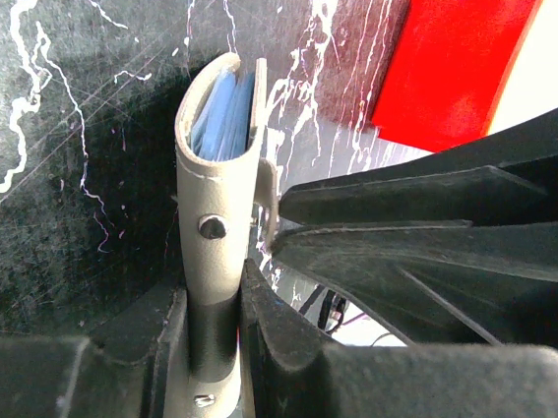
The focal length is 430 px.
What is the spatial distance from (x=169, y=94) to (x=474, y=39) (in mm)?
255

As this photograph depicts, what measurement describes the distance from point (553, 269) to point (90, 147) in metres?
0.12

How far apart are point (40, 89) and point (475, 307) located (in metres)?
0.13

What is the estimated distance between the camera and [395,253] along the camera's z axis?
124 millimetres

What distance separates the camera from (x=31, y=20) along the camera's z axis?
76 mm

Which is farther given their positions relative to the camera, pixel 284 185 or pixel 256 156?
pixel 284 185

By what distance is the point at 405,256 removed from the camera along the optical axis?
12.4 centimetres

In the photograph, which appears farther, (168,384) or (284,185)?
(284,185)

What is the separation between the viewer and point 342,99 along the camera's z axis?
262 millimetres

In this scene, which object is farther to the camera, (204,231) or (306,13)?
(306,13)

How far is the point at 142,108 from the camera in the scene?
112 mm

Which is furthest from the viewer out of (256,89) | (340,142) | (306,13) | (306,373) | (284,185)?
(340,142)

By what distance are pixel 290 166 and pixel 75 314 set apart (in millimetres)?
138

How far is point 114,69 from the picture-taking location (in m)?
0.10

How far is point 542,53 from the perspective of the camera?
0.61m

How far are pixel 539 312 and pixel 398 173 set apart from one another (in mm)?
56

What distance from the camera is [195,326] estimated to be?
0.11 metres

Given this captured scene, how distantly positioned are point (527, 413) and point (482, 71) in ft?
1.02

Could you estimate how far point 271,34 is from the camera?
0.16 metres

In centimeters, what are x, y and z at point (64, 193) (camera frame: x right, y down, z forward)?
(-5.2, -0.4, 9.8)

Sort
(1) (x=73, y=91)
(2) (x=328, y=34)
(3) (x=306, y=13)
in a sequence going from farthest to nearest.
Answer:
(2) (x=328, y=34) → (3) (x=306, y=13) → (1) (x=73, y=91)

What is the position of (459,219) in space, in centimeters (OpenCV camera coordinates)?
(5.8, 0.4, 14.9)

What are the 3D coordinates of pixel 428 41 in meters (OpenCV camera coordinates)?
(0.104, -0.117, 0.315)
